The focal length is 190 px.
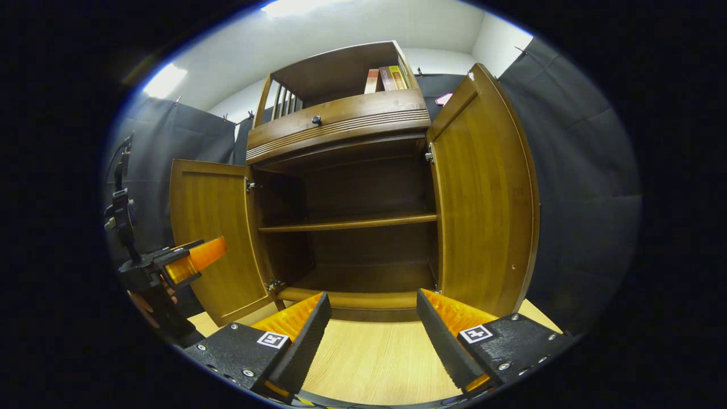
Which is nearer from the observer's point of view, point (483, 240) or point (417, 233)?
point (483, 240)

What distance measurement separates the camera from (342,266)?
2.905ft

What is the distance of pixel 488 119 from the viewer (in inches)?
5.54

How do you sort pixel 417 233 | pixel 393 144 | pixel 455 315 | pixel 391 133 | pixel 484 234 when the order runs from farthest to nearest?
pixel 417 233 > pixel 393 144 > pixel 391 133 > pixel 484 234 > pixel 455 315

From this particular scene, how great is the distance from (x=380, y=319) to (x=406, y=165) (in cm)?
71.7

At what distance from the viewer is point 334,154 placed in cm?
53.7

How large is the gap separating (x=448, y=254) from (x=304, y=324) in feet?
1.155

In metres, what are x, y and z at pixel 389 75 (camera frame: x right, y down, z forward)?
(0.098, -0.619, 0.546)

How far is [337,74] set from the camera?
26.16 inches

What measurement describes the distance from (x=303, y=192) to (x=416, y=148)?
59.3 centimetres

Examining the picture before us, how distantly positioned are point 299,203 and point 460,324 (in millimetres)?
847

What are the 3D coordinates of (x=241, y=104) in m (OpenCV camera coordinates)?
(-1.211, -1.165, 1.177)

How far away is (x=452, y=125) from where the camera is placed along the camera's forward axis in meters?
0.242

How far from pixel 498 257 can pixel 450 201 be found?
18.4 cm

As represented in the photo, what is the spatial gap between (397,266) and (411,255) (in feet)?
0.291

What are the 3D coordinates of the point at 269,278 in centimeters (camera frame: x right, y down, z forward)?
(-35.1, 28.9, 55.7)

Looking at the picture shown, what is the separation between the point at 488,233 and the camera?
191 millimetres

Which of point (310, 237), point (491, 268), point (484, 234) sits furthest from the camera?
point (310, 237)

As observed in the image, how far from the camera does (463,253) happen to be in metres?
0.280

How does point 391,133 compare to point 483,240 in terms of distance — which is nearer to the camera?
point 483,240

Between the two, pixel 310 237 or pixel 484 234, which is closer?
pixel 484 234

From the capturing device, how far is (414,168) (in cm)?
77.6

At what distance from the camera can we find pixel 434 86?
0.855 m
